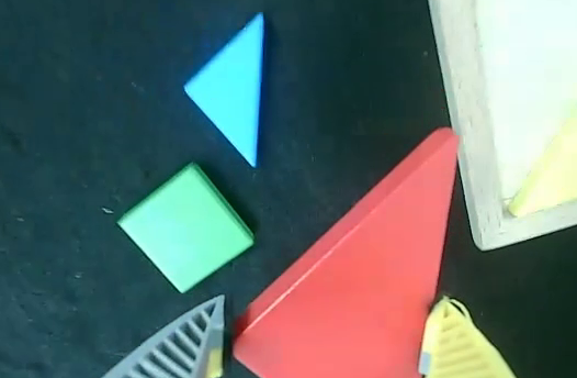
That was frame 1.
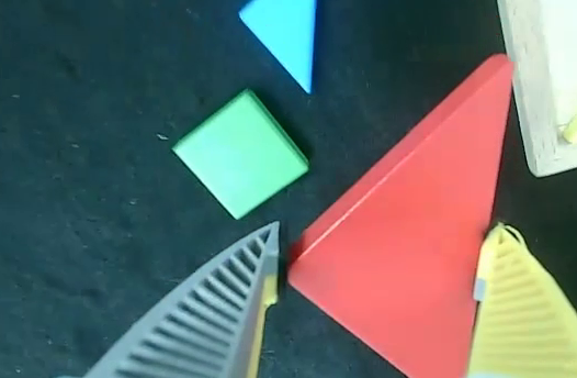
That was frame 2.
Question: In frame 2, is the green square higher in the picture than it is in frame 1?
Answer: Yes

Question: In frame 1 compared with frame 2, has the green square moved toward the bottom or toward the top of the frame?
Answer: Toward the bottom

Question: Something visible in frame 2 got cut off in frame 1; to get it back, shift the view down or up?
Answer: Down

